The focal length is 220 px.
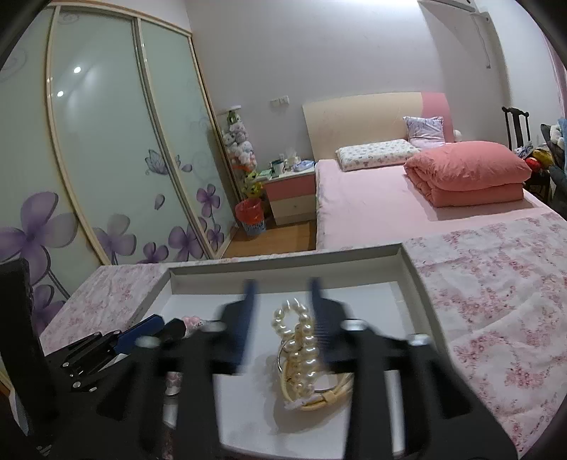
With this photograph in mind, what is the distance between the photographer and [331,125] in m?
1.769

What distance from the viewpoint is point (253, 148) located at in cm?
204.5

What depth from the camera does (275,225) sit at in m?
2.072

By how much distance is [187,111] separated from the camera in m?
1.516

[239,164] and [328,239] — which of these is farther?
[239,164]

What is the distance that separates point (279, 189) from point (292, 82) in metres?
1.031

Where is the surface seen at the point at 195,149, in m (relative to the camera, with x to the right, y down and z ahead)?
(-0.730, -0.675, 1.635)

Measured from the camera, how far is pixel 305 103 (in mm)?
1765

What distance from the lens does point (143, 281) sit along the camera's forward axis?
349 millimetres

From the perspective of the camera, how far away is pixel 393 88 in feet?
5.030

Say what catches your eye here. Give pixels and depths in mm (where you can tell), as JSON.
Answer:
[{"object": "pearl clip", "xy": [301, 340], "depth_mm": 148}, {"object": "tray", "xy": [284, 260], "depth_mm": 256}, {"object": "floral cloth", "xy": [496, 283]}]

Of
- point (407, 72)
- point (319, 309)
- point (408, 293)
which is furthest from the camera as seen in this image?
point (407, 72)

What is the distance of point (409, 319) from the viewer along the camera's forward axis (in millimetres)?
168

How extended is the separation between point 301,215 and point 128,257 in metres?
1.424

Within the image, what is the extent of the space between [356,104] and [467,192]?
1.326m

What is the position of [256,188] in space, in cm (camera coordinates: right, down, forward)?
(-25.1, -38.3, 200.3)

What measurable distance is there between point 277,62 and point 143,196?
164.2 centimetres

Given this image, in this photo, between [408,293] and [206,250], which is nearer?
[408,293]
